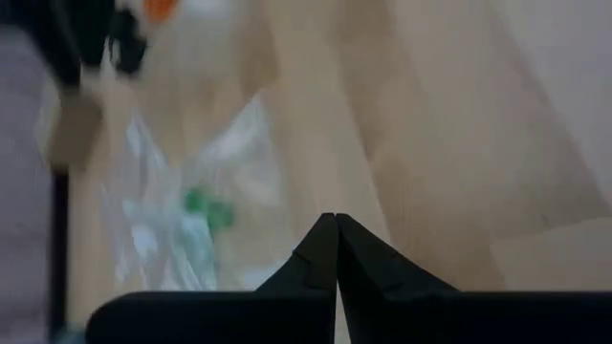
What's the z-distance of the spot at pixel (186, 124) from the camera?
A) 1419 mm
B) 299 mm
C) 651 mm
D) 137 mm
B

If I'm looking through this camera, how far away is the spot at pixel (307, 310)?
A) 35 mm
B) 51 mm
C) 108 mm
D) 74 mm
A

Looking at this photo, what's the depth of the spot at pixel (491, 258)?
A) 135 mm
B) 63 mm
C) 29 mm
A

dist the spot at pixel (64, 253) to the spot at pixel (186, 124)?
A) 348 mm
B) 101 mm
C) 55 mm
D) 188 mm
A

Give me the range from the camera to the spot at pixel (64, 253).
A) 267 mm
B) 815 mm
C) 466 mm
C

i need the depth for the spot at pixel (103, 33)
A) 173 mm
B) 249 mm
B

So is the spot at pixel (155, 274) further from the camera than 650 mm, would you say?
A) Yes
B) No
B

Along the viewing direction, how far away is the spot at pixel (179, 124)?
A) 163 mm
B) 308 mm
B

